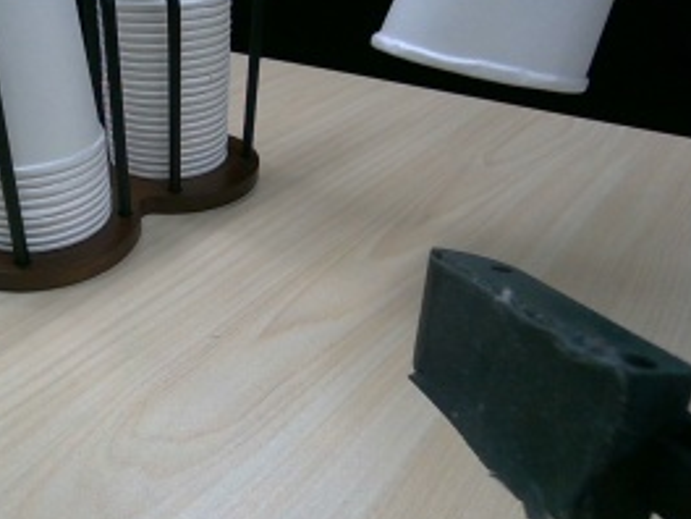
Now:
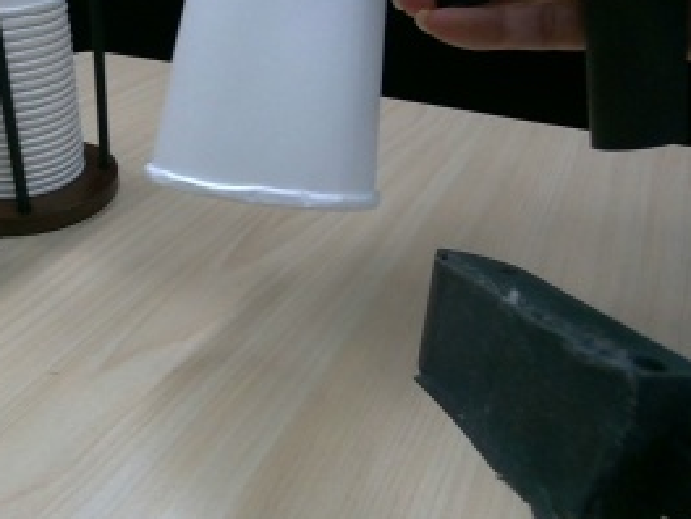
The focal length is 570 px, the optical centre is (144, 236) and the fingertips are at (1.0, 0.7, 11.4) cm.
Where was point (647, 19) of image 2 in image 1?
out of view
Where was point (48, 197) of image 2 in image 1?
[196, 180]
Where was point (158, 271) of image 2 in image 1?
[306, 254]
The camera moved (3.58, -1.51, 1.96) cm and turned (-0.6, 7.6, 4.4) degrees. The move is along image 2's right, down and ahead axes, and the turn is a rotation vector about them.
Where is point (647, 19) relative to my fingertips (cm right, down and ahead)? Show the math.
Match in image 1: out of view, so can't triangulate
Estimated depth ≈ 16.2 cm
Right of the camera = (x − centre x) × depth / focal length = (647 − 144) × 16.2 / 570 = 14.3 cm
Down from the camera = (y − centre y) × depth / focal length = (19 − 236) × 16.2 / 570 = -6.2 cm
Offset = (right, down, depth) − fingertips = (14.3, -6.2, 16.2) − (1.0, 0.7, 11.4) = (13.3, -6.9, 4.8) cm
Between the fingers? no
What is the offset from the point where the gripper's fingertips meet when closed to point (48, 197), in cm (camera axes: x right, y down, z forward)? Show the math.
Match in image 1: (196, 180)
Lens distortion: small
With the camera's turn undone = (196, 180) rotated by (0.6, -7.6, -4.4) degrees = (116, 173)
Disparity in x = 116 − 48 = 68 px
Pixels from centre = 116 − 144 = -28 px
Depth = (focal length × move right − pixels from centre × move ahead) / disparity = (570 × 3.58 − (-28) × 1.96) / 68 = (2040.6 − (-54.88)) / 68 = 2095.48 / 68 = 30.8 cm
Right of the camera = (x − centre x) × depth / focal length = (48 − 144) × 30.8 / 570 = -5.2 cm
Down from the camera = (y − centre y) × depth / focal length = (197 − 236) × 30.8 / 570 = -2.1 cm
Offset = (right, down, depth) − fingertips = (-5.2, -2.1, 30.8) − (1.0, 0.7, 11.4) = (-6.2, -2.8, 19.4) cm
Between the fingers? no
